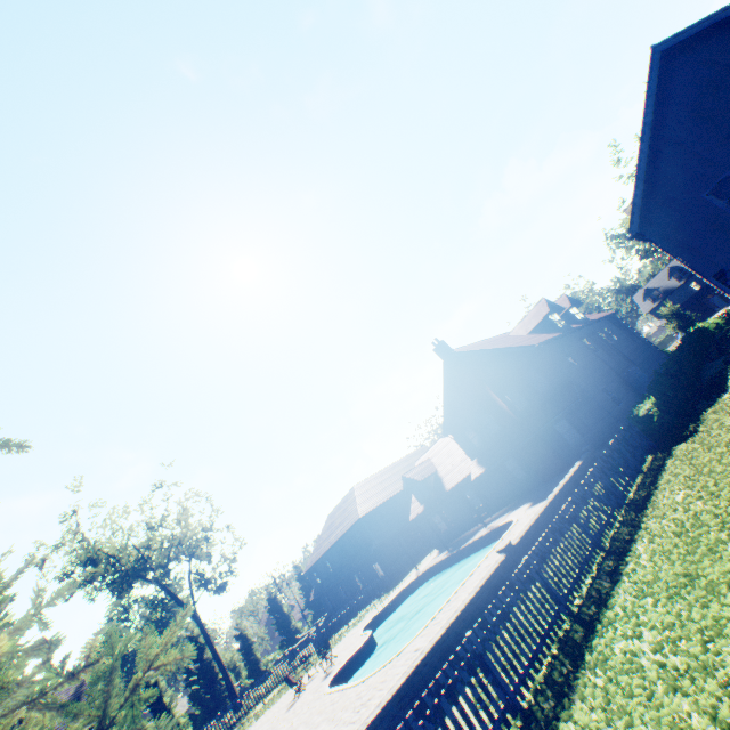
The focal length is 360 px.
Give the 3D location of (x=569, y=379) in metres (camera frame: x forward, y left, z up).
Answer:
(22.66, -12.71, -0.89)

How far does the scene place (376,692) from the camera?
1141 centimetres

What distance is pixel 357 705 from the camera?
38.2 ft

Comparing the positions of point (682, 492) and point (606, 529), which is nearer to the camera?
point (682, 492)

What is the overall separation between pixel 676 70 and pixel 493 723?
2174cm

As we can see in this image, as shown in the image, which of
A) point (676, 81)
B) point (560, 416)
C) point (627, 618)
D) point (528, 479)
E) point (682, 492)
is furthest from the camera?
point (528, 479)

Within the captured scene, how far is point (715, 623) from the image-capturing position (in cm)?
480

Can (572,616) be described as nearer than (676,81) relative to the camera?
Yes

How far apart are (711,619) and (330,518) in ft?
175

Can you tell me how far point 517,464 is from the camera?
86.3 feet

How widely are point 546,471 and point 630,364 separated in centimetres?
1261

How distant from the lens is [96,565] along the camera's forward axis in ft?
109

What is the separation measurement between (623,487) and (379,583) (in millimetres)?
29042

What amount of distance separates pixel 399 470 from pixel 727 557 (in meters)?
47.7

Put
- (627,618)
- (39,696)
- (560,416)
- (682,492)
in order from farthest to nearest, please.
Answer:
(560,416) > (682,492) > (627,618) > (39,696)

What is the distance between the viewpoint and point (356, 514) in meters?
42.5

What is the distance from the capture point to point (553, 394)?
77.0 feet

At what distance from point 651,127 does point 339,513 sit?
48633 mm

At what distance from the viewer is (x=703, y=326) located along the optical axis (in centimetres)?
3070

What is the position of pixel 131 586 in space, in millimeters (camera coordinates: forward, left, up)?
(34094, 21788, -20723)

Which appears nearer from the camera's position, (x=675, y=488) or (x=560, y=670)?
(x=560, y=670)

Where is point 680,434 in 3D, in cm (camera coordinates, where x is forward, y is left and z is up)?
(1341, -1158, -253)

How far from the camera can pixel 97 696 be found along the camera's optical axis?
5.65ft
